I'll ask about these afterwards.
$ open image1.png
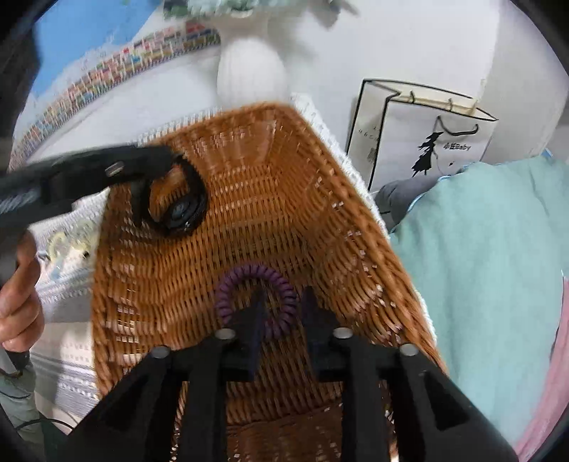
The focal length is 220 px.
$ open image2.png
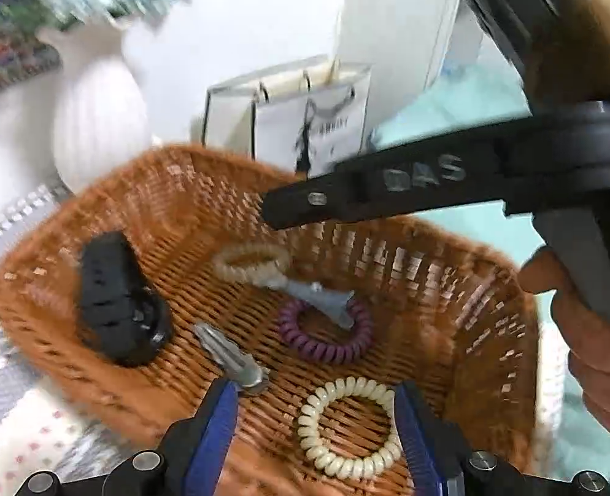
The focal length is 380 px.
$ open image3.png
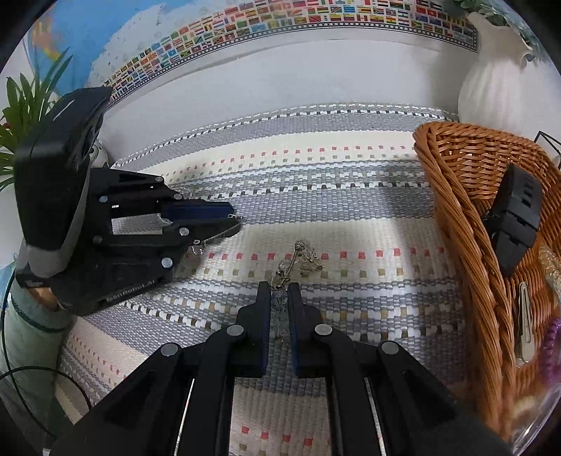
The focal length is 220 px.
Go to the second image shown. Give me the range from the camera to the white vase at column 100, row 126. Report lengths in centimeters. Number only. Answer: 25.5
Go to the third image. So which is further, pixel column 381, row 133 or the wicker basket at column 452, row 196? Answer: pixel column 381, row 133
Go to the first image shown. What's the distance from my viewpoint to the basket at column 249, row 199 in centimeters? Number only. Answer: 19.6
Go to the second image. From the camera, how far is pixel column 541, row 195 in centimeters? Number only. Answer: 7.0
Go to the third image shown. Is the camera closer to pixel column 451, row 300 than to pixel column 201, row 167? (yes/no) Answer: Yes
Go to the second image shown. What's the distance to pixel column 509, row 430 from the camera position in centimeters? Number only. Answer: 13.5
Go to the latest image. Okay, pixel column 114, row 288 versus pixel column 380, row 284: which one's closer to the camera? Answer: pixel column 114, row 288
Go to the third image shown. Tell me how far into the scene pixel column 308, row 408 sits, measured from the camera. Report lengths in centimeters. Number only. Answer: 9.2
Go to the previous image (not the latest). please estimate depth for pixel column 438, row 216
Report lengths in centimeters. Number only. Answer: 31.9
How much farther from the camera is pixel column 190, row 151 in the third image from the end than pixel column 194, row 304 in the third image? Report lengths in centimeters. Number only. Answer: 5.3
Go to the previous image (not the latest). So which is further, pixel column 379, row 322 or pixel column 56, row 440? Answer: pixel column 379, row 322
